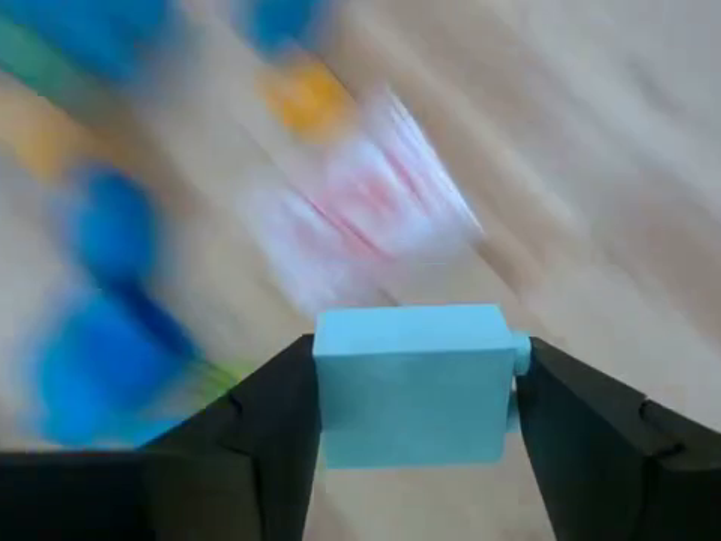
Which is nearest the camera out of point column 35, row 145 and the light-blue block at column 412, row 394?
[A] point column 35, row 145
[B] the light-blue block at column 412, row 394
B

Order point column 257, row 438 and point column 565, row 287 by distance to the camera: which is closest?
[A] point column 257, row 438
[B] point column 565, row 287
A

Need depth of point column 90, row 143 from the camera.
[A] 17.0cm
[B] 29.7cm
B

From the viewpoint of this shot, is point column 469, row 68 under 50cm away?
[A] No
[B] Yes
B

